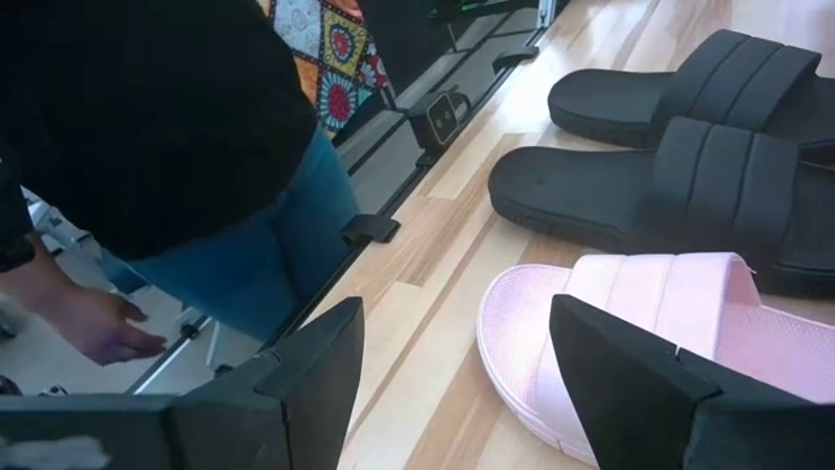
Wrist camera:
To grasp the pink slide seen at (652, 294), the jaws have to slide right.
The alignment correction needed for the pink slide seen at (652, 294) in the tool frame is 97 mm to the right and 37 mm down.
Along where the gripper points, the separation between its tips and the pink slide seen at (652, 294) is 76 mm.
